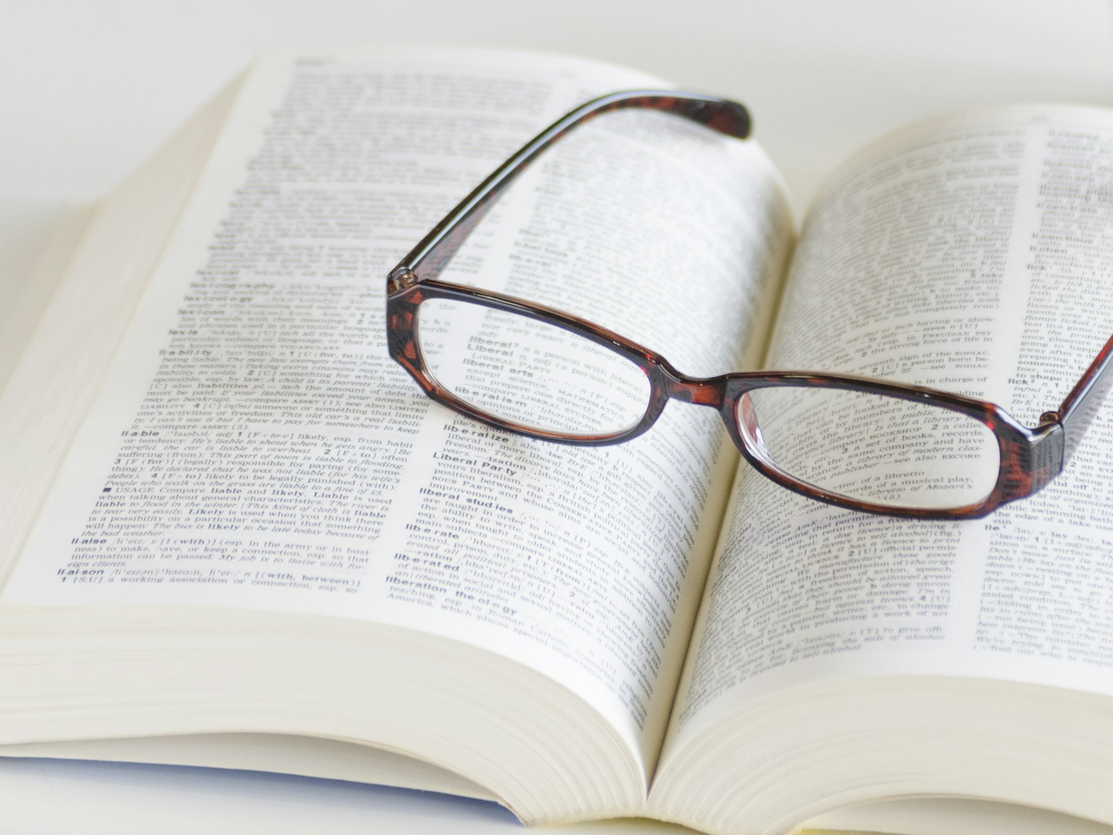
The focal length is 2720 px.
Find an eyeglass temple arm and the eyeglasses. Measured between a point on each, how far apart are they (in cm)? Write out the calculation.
Eyeglass temple arm: pixel (539, 145), depth ~ 57.8 cm
Eyeglasses: pixel (751, 408), depth ~ 53.6 cm
Difference across the image ~ 7.0 cm
Depth difference = 57.8 - 53.6 = 4.2 cm
Straight-line distance = sqrt(difference across the image**2 + depth difference**2) = sqrt(7.0**2 + 4.2**2) = 8.2 cm
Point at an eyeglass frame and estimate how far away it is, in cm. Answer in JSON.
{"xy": [732, 388], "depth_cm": 52.5}
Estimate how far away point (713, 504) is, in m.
0.552
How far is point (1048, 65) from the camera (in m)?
0.717
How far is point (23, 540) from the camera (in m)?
0.511
